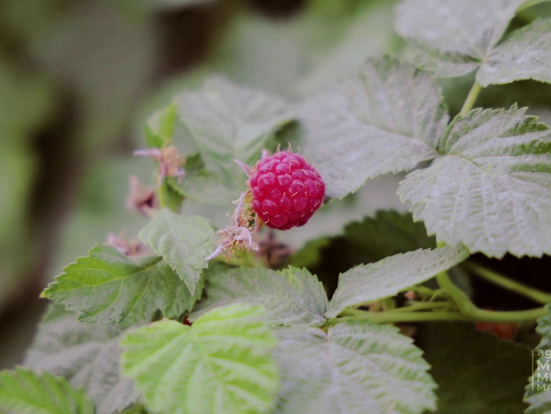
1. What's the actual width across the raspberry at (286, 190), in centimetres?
roughly 1.8 cm
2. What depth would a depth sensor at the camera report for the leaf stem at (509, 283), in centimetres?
roughly 16.9 cm
